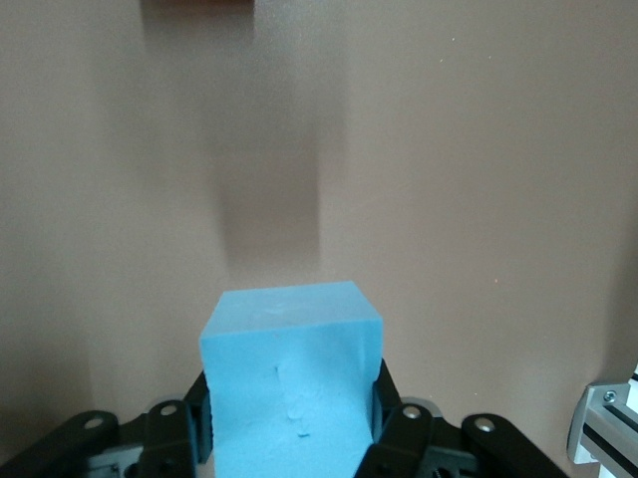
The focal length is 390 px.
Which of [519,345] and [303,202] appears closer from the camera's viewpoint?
[303,202]

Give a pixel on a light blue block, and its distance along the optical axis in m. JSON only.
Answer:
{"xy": [291, 383], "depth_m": 0.130}

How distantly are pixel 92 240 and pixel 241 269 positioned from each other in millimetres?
96

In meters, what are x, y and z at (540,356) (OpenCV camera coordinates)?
(0.185, 0.096, 0.325)

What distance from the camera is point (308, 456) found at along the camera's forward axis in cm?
13.4

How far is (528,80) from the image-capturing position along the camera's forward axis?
0.27m

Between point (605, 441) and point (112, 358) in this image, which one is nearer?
point (112, 358)

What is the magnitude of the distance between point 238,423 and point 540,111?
280 mm

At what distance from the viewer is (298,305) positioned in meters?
0.15

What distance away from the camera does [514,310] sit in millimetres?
310

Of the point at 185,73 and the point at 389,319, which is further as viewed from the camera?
the point at 389,319

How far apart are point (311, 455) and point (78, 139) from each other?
0.22m

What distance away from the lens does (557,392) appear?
1.109 feet

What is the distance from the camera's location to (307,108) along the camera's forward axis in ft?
0.81

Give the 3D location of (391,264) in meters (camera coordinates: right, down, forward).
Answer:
(0.050, 0.015, 0.283)

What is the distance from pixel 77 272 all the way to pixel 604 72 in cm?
38.8

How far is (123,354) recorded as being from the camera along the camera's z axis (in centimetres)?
26.7

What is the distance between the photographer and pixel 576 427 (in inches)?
13.66
